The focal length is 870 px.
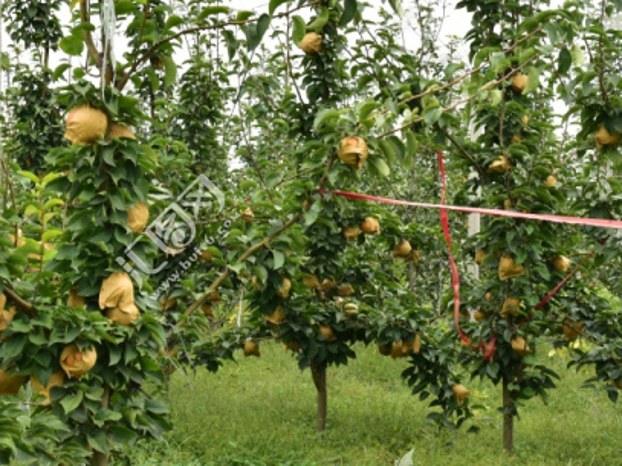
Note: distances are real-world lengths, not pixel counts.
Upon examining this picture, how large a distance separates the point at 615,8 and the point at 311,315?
243 cm

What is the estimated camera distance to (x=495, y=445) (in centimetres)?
556

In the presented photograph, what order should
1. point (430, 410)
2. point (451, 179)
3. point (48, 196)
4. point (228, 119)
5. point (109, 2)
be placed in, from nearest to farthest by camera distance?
1. point (109, 2)
2. point (48, 196)
3. point (430, 410)
4. point (228, 119)
5. point (451, 179)

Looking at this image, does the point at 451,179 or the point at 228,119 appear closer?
the point at 228,119

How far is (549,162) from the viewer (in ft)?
16.9

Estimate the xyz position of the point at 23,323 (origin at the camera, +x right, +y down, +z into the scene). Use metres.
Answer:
(-0.87, 0.27, 2.53)

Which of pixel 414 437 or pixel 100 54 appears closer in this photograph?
pixel 100 54

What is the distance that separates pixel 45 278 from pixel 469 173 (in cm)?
353

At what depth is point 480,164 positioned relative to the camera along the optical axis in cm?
526

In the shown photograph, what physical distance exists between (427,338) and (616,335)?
107 cm

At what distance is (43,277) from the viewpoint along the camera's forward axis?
9.23 ft

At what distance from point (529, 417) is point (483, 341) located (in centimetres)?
145

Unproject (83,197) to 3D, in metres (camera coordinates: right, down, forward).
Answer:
(-0.72, -0.11, 2.68)

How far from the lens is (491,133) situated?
5296 mm

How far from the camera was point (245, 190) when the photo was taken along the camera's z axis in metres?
5.44

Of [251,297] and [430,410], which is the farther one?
[430,410]

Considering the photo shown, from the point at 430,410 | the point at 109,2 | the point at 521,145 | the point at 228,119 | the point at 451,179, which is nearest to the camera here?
the point at 109,2

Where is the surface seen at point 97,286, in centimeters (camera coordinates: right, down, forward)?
(-69, 17, 274)

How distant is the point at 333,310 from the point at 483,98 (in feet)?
8.43

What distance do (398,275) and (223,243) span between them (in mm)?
2860

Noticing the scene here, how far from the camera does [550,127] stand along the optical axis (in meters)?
5.45

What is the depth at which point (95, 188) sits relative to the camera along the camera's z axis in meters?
2.67

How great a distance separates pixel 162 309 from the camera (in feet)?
11.5
